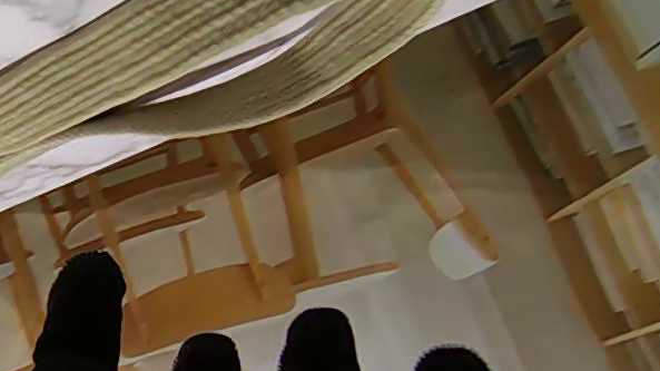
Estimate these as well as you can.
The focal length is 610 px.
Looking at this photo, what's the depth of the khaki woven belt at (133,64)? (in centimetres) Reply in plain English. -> From the lens, the khaki woven belt at (133,64) is about 23.0 cm away.
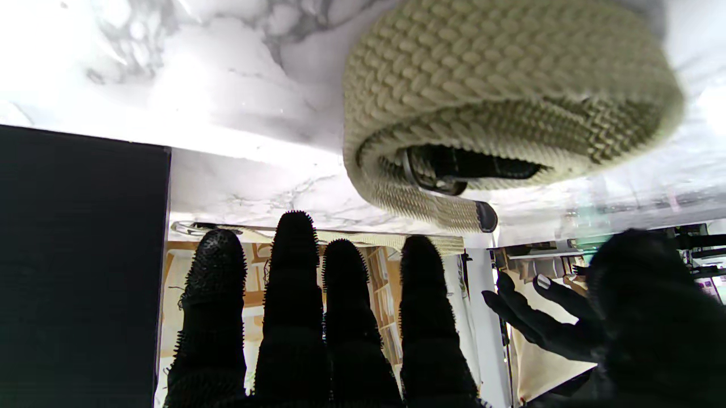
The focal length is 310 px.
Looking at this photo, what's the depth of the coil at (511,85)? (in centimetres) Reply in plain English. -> From the lens, the coil at (511,85) is about 7.2 cm away.
